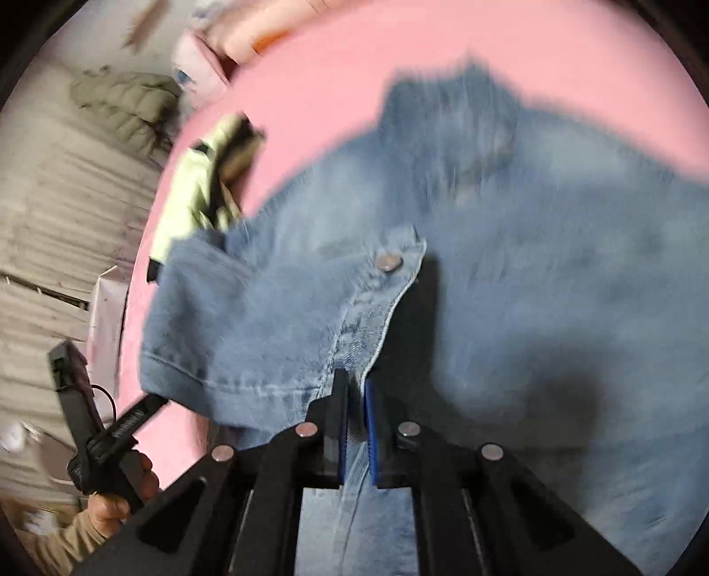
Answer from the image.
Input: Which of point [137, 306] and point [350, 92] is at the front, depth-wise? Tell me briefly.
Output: Going with point [350, 92].
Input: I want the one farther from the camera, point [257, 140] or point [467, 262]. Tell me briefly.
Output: That's point [257, 140].
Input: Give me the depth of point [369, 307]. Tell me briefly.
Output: It's about 160 mm away.
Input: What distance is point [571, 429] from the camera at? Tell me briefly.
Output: Maybe 112 mm.
